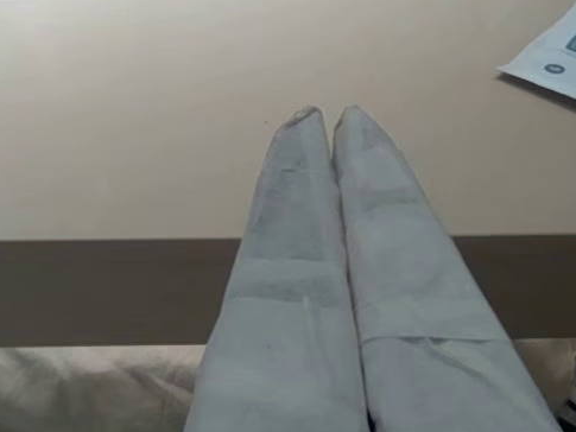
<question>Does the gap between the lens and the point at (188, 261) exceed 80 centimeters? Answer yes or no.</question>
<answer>No</answer>
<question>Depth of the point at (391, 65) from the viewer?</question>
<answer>The depth is 49.2 centimeters.</answer>
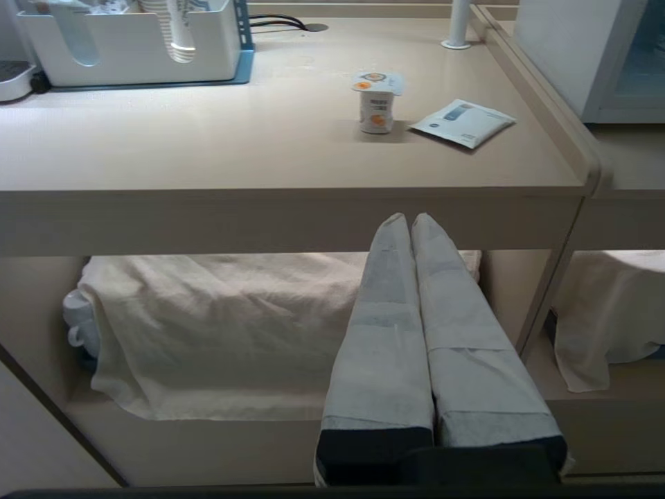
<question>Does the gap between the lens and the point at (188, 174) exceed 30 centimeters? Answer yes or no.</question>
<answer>Yes</answer>
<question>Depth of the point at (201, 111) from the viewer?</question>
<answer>The depth is 65.3 centimeters.</answer>
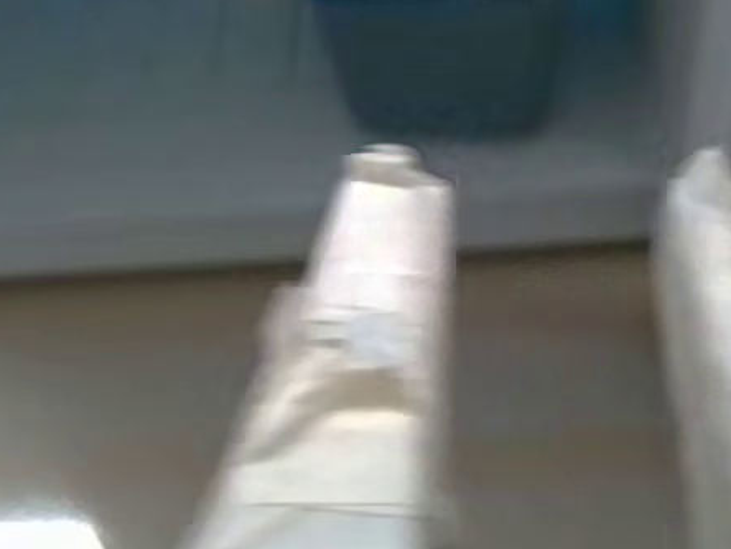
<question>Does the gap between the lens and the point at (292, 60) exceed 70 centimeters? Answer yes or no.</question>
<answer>No</answer>
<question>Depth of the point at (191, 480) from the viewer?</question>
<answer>The depth is 40.2 centimeters.</answer>
